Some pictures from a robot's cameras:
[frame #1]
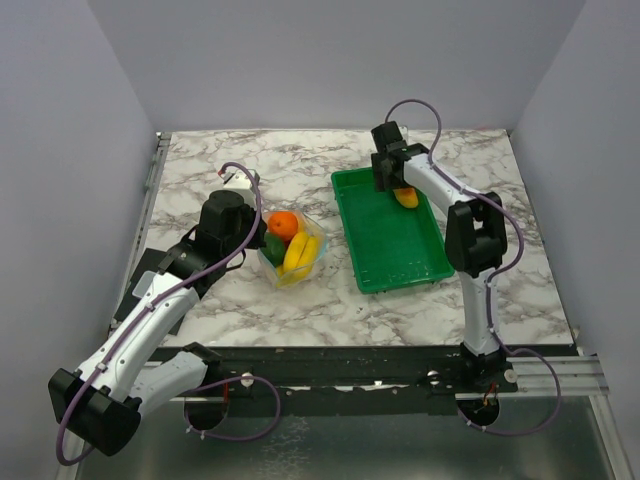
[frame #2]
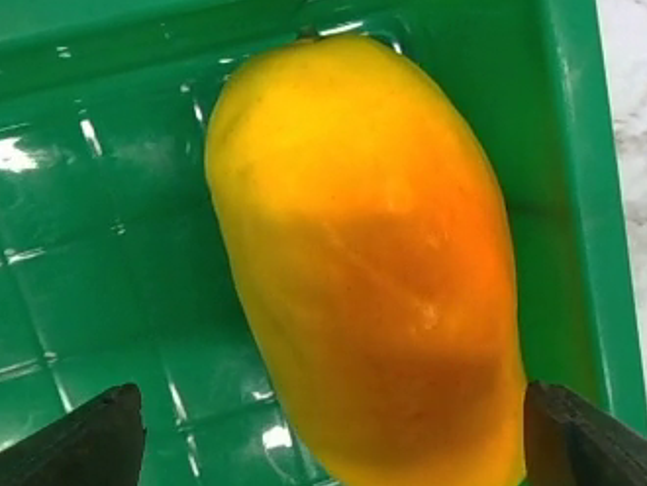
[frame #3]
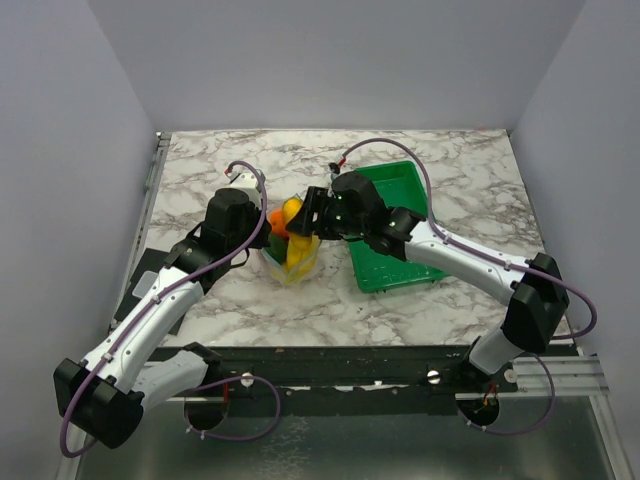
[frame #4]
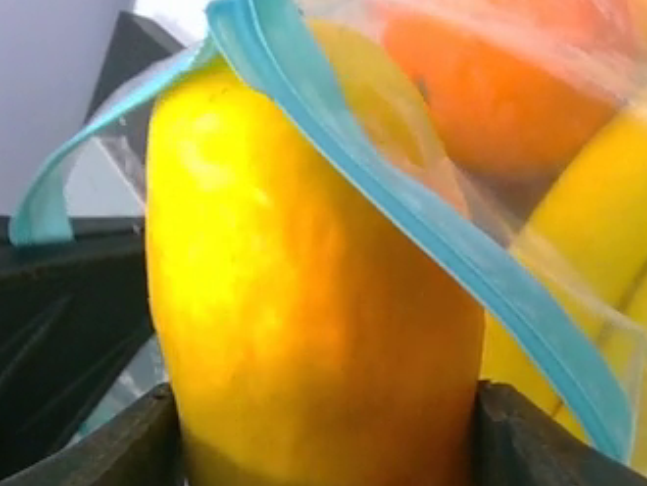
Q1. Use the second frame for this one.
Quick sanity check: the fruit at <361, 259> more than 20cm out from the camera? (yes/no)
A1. No.

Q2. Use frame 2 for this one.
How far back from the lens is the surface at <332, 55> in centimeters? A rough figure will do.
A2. 15cm.

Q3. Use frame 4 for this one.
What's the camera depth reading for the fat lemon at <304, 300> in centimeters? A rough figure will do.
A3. 11cm.

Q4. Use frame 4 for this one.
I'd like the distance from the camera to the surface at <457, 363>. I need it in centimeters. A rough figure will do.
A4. 12cm.

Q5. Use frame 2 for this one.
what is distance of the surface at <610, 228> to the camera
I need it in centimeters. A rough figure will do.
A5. 15cm.

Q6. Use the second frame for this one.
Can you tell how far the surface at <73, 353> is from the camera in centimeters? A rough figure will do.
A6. 19cm.

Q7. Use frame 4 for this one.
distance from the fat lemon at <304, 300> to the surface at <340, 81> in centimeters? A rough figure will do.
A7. 3cm.

